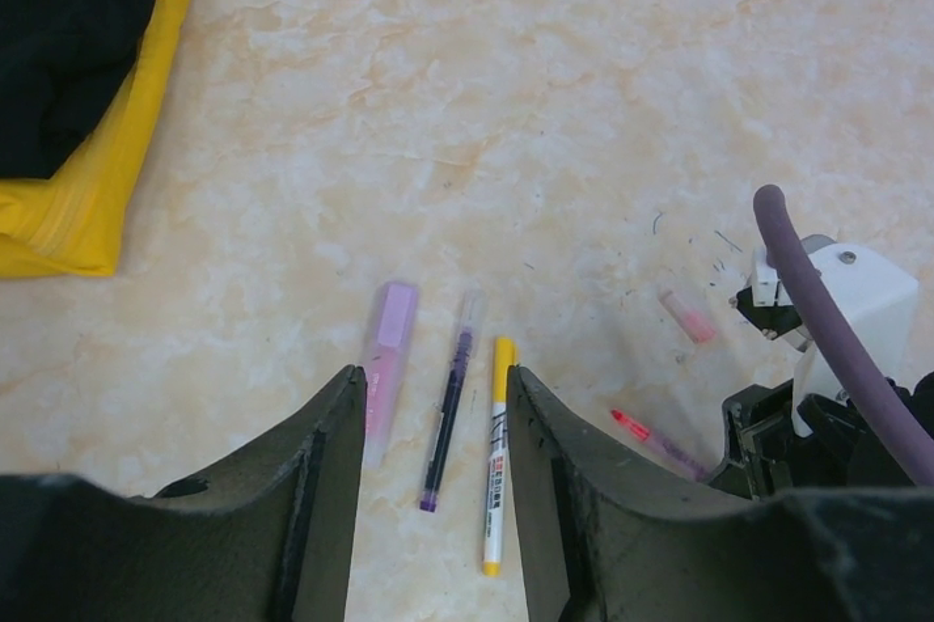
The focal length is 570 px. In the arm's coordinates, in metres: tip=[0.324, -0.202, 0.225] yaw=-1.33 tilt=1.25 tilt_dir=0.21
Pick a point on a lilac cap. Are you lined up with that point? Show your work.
Lilac cap: at (396, 314)
Spot straight below the gripper: (412, 466)
Offset right in the picture ≈ -0.012 m
Offset up in the picture ≈ 0.090 m
Picture right, in the arm's axes = (cos(yaw), sin(yaw)) = (cos(-1.33), sin(-1.33)) = (0.238, -0.971)
Picture up, in the arm's axes = (-sin(yaw), cos(yaw)) = (0.971, 0.238)
Move = offset right * picture right + offset up * picture up = -0.012 * (0.238, -0.971) + 0.090 * (0.971, 0.238) = (0.085, 0.033) m
Target = tip + move = (0.324, -0.202) + (0.085, 0.033) = (0.409, -0.169) m
Length of the move = sqrt(0.085^2 + 0.033^2) = 0.091 m
Lined up (within 0.02 m)? 0.091 >= 0.02, so no
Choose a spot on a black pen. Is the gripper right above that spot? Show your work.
Black pen: at (448, 410)
Spot straight below the gripper: (412, 466)
Offset right in the picture ≈ 0.021 m
Offset up in the picture ≈ 0.033 m
Picture right, in the arm's axes = (cos(yaw), sin(yaw)) = (cos(-1.33), sin(-1.33)) = (0.238, -0.971)
Picture up, in the arm's axes = (-sin(yaw), cos(yaw)) = (0.971, 0.238)
Move = offset right * picture right + offset up * picture up = 0.021 * (0.238, -0.971) + 0.033 * (0.971, 0.238) = (0.037, -0.013) m
Target = tip + move = (0.324, -0.202) + (0.037, -0.013) = (0.361, -0.215) m
Length of the move = sqrt(0.037^2 + (-0.013)^2) = 0.039 m
Lined up (within 0.02 m)? 0.039 >= 0.02, so no
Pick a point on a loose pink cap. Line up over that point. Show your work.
Loose pink cap: at (688, 316)
Spot straight below the gripper: (412, 466)
Offset right in the picture ≈ 0.190 m
Offset up in the picture ≈ 0.102 m
Picture right, in the arm's axes = (cos(yaw), sin(yaw)) = (cos(-1.33), sin(-1.33)) = (0.238, -0.971)
Picture up, in the arm's axes = (-sin(yaw), cos(yaw)) = (0.971, 0.238)
Move = offset right * picture right + offset up * picture up = 0.190 * (0.238, -0.971) + 0.102 * (0.971, 0.238) = (0.144, -0.160) m
Target = tip + move = (0.324, -0.202) + (0.144, -0.160) = (0.468, -0.362) m
Length of the move = sqrt(0.144^2 + (-0.160)^2) = 0.215 m
Lined up to begin with (within 0.02 m)? 0.215 >= 0.02, so no
